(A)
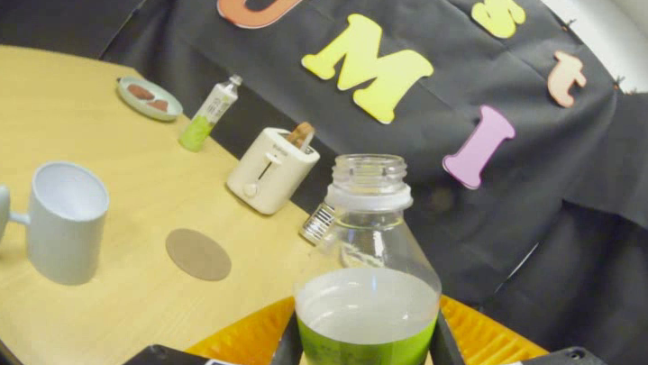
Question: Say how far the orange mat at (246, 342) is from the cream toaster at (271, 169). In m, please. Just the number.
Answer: 0.467

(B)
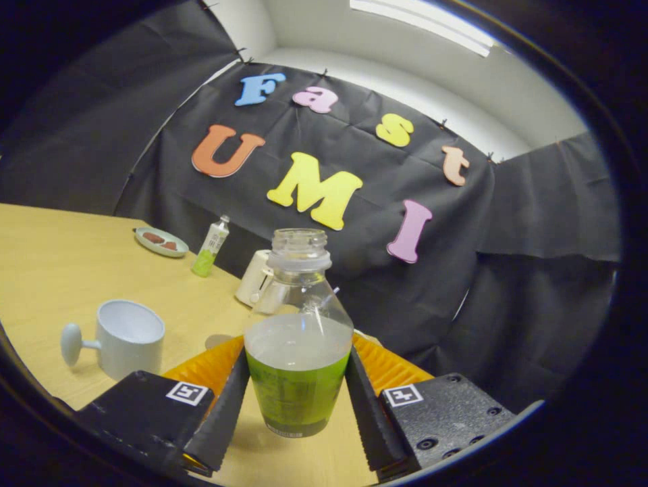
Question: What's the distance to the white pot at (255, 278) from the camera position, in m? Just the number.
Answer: 0.519

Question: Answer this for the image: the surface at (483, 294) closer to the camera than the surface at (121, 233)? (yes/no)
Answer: no

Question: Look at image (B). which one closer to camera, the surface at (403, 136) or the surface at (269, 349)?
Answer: surface at (269, 349)

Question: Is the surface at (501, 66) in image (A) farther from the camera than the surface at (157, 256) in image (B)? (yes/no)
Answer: yes

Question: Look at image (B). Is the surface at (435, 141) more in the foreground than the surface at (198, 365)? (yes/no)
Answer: no

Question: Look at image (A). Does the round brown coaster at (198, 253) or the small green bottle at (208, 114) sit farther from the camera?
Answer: small green bottle

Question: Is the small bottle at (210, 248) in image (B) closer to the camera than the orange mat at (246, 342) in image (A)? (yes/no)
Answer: no

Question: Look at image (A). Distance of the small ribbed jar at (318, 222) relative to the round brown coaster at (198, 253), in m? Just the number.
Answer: 0.290

